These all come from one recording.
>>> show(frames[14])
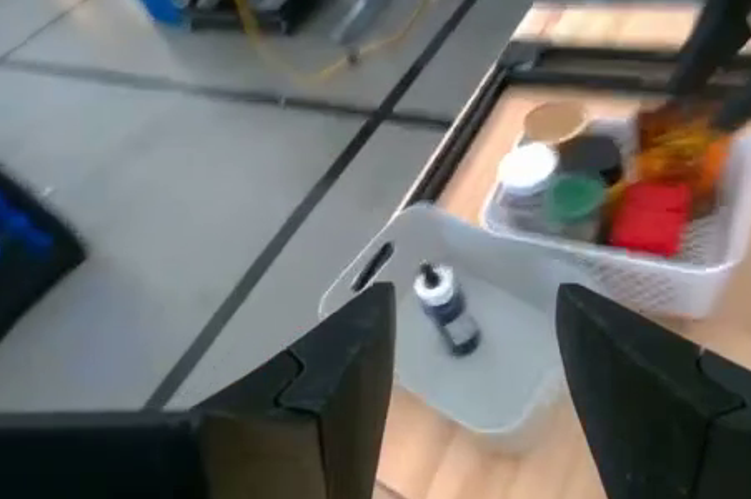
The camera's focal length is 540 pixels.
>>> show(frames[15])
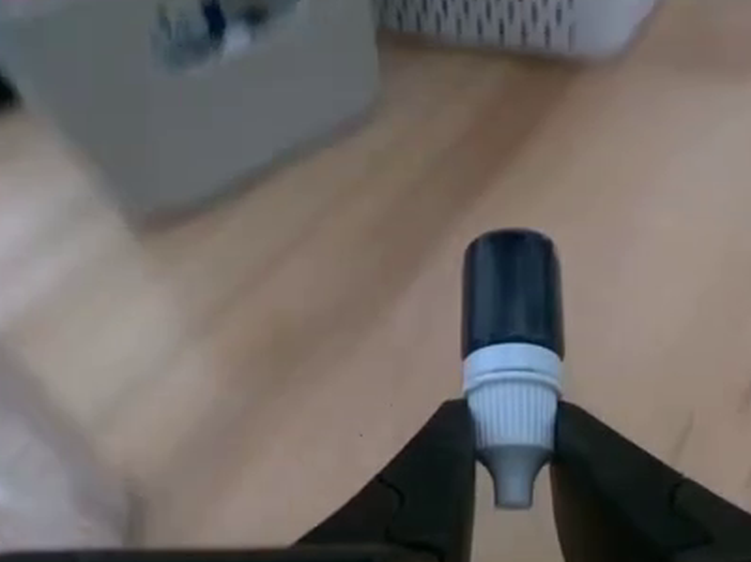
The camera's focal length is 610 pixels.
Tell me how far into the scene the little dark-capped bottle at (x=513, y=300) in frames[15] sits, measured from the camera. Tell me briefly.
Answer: Roughly 11.1cm from the viewpoint.
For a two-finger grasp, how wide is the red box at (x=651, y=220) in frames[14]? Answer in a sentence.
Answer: I'd say 5.2cm.
